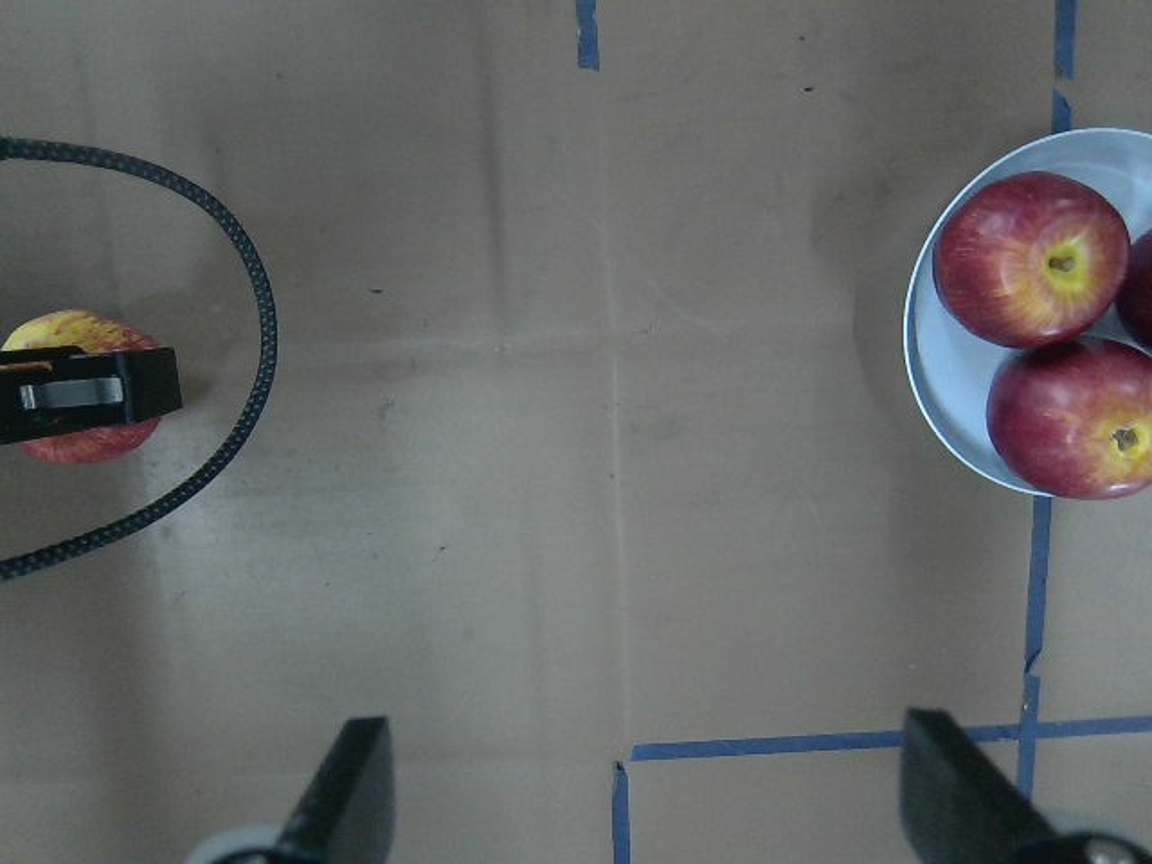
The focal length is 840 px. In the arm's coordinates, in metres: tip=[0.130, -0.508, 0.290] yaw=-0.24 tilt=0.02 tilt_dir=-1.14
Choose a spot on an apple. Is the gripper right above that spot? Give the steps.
Apple: pixel (1030, 260)
Going straight down, the gripper lands at: (598, 476)
Gap right in the picture ≈ 0.187 m
Gap up in the picture ≈ 0.103 m
Picture right, in the arm's axes = (cos(yaw), sin(yaw)) = (cos(-0.24), sin(-0.24)) = (0.971, -0.238)
Picture up, in the arm's axes = (-sin(yaw), cos(yaw)) = (0.238, 0.971)
Move = gap right · picture right + gap up · picture up = 0.187 · (0.971, -0.238) + 0.103 · (0.238, 0.971) = (0.206, 0.056) m
Target = tip + move = (0.130, -0.508) + (0.206, 0.056) = (0.336, -0.452) m
Length of the move = √(0.206² + 0.056²) = 0.213 m
Lined up (within 0.02 m)? 0.213 ≥ 0.02, so no
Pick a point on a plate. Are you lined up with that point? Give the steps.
Plate: pixel (949, 360)
Going straight down, the gripper lands at: (598, 476)
Gap right in the picture ≈ 0.182 m
Gap up in the picture ≈ 0.058 m
Picture right, in the arm's axes = (cos(yaw), sin(yaw)) = (cos(-0.24), sin(-0.24)) = (0.971, -0.238)
Picture up, in the arm's axes = (-sin(yaw), cos(yaw)) = (0.238, 0.971)
Move = gap right · picture right + gap up · picture up = 0.182 · (0.971, -0.238) + 0.058 · (0.238, 0.971) = (0.191, 0.013) m
Target = tip + move = (0.130, -0.508) + (0.191, 0.013) = (0.321, -0.495) m
Length of the move = √(0.191² + 0.013²) = 0.191 m
Lined up (within 0.02 m)? 0.191 ≥ 0.02, so no
